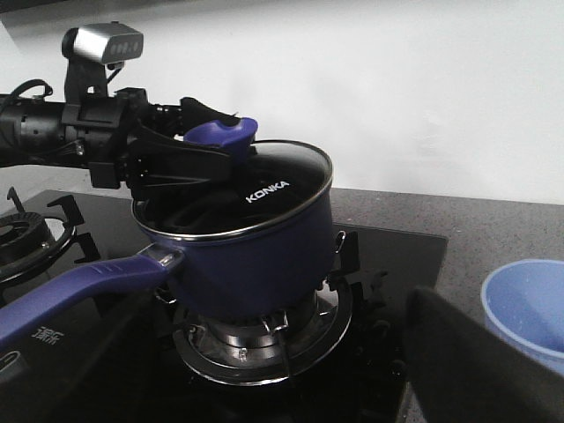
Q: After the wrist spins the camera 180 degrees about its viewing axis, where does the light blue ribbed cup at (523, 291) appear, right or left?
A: left
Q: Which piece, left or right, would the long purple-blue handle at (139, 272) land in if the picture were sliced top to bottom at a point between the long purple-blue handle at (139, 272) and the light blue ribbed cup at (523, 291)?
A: left
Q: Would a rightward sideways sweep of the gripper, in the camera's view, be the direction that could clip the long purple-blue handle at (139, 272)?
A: no
